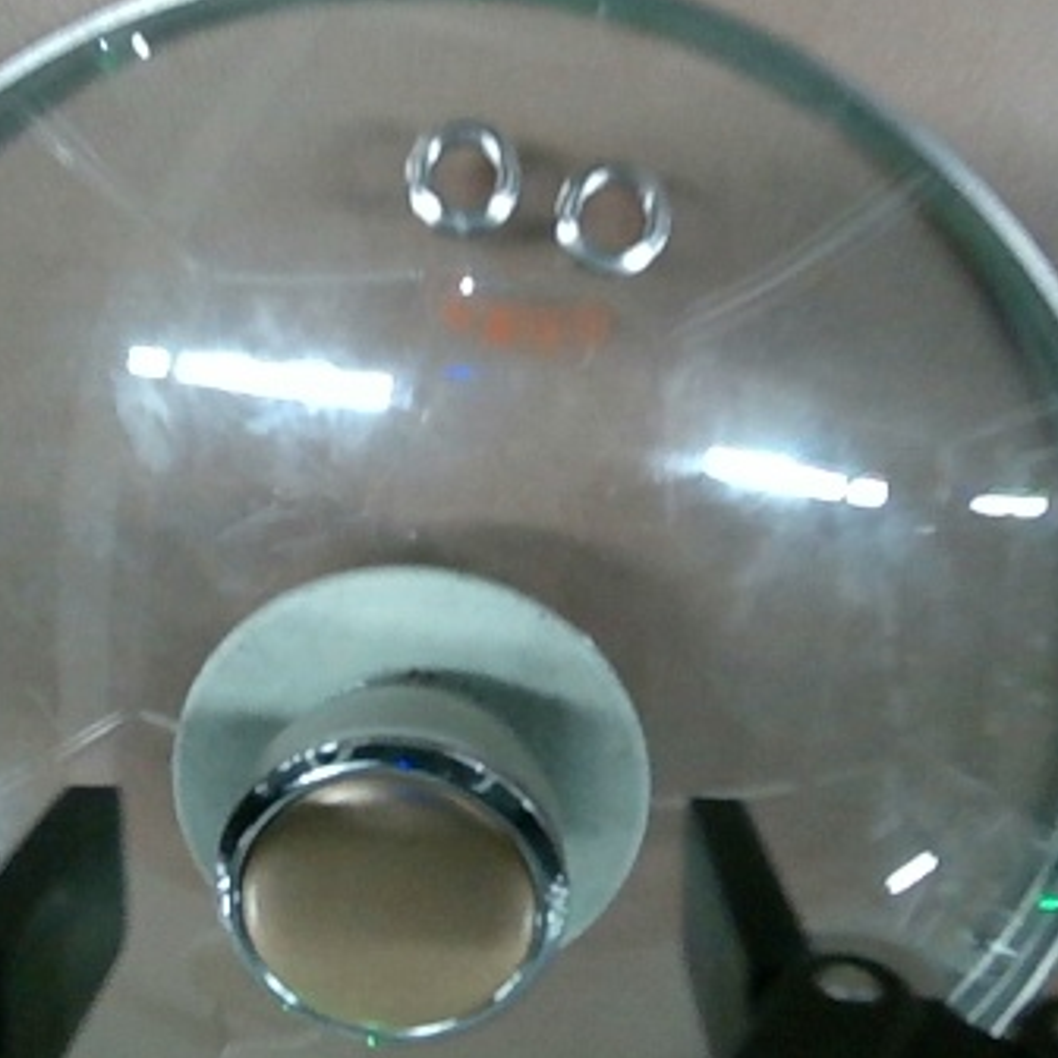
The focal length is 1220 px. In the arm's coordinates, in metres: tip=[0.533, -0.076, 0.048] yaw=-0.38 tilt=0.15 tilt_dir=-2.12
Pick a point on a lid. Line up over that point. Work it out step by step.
Lid: at (514, 281)
Spot straight below the gripper: (402, 884)
Gap right in the picture ≈ 0.017 m
Gap up in the picture ≈ 0.074 m
Picture right, in the arm's axes = (cos(yaw), sin(yaw)) = (cos(-0.38), sin(-0.38)) = (0.929, -0.371)
Picture up, in the arm's axes = (-sin(yaw), cos(yaw)) = (0.371, 0.929)
Move = gap right * picture right + gap up * picture up = 0.017 * (0.929, -0.371) + 0.074 * (0.371, 0.929) = (0.043, 0.062) m
Target = tip + move = (0.533, -0.076) + (0.043, 0.062) = (0.576, -0.014) m
Length of the move = sqrt(0.043^2 + 0.062^2) = 0.075 m
Already lined up (within 0.02 m)? 0.075 >= 0.02, so no
